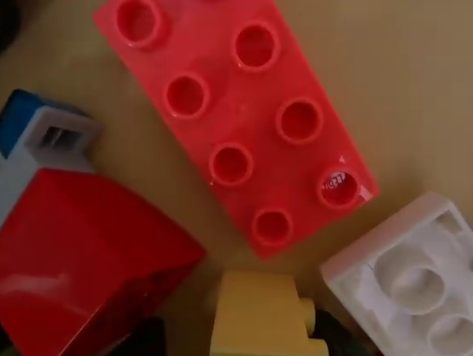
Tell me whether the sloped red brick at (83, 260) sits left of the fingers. Yes.
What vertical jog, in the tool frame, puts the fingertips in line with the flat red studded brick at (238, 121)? 2.3 inches up.
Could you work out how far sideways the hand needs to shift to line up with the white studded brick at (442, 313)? 1.9 inches right.
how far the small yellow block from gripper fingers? 1.3 inches.
